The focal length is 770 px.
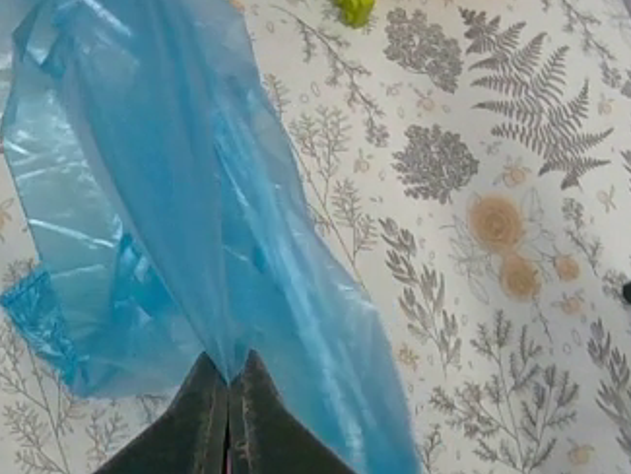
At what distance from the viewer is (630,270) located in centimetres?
56.0

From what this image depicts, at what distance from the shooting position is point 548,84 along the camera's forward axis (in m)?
0.593

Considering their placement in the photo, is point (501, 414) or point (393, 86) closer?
point (501, 414)

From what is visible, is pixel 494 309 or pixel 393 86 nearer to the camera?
pixel 494 309

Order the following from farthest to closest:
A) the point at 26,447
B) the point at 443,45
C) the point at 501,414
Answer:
the point at 443,45
the point at 501,414
the point at 26,447

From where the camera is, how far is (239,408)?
11.0 cm

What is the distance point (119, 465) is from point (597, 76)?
591 mm

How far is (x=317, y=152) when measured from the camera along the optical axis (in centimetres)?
52.3

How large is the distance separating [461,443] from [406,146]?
0.203 metres

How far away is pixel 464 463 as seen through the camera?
0.483m

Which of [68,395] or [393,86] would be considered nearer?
[68,395]

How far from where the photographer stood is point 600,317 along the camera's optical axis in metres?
0.542

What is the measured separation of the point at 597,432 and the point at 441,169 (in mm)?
202

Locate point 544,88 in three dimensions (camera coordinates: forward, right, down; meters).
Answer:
(0.591, 0.169, -0.110)

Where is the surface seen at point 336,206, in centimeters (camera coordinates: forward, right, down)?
(51.5, 1.3, -2.0)

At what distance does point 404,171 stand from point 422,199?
2.2 centimetres

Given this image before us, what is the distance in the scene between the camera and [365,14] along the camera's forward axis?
1.799ft

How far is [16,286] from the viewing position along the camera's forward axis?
17.24 inches

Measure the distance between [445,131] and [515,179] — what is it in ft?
0.198

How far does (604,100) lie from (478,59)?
0.103 m

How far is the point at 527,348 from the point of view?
519 millimetres

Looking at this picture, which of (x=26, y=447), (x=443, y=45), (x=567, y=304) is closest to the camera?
(x=26, y=447)

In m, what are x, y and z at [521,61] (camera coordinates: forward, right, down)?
(0.593, 0.152, -0.131)
